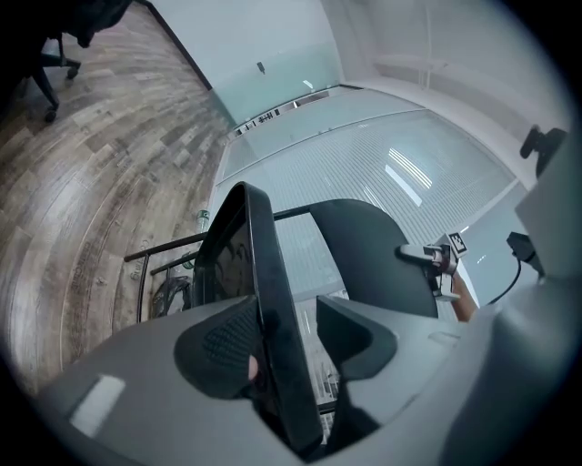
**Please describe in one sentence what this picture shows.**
The picture is a sideways fisheye view of a room with a wood-look floor and pale walls, in which a grey gripper with dark fingers is positioned around a black, flat-edged object.

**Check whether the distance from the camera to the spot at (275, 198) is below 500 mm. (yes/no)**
No

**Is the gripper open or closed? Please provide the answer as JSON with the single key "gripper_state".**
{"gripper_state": "closed"}

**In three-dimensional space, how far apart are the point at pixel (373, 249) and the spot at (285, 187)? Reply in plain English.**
Estimated: 654 mm.

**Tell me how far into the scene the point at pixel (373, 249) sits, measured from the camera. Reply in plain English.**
279 mm from the camera.

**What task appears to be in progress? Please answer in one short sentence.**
The gripper appears to be grasping or handling a black, flat-edged object.

